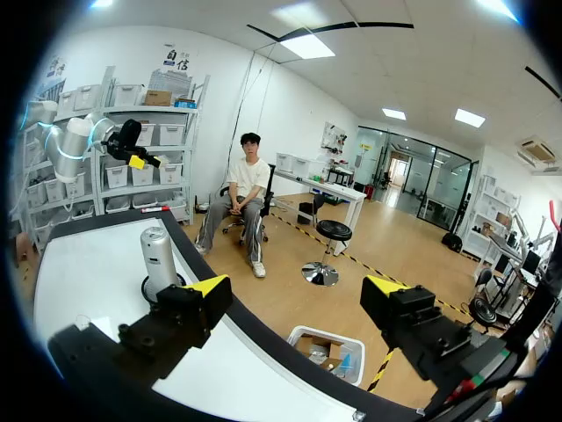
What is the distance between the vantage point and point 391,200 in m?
5.546

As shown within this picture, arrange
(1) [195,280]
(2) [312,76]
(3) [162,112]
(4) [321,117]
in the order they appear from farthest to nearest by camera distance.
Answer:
(4) [321,117] > (2) [312,76] > (3) [162,112] > (1) [195,280]

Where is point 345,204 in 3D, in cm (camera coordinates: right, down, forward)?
(133.4, -19.4, 455.5)

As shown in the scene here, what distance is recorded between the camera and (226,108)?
7.595ft

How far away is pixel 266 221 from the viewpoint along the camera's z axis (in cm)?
274.3

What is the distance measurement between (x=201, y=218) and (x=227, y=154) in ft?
3.511

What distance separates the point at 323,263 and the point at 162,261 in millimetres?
1648

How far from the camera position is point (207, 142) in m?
2.316

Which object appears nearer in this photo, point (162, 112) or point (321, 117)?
point (162, 112)

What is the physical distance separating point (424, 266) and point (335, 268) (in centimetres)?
154.5

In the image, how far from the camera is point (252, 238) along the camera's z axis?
5.170 feet

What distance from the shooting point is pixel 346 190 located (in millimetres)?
2104

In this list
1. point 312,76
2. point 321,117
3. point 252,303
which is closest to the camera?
point 252,303

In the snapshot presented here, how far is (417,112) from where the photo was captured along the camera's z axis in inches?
129.96

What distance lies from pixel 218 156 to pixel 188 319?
2.844 metres

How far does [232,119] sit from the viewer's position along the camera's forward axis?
8.107 ft

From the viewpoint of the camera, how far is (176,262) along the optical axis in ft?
1.411

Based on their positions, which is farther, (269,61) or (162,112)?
(269,61)

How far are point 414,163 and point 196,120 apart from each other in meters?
6.071

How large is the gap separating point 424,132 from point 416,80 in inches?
133.63

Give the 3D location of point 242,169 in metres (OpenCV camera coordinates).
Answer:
(-0.541, -0.463, 1.920)

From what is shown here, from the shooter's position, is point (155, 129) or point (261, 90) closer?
point (155, 129)

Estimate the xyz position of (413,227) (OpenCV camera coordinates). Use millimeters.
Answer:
(2992, 377, 3895)
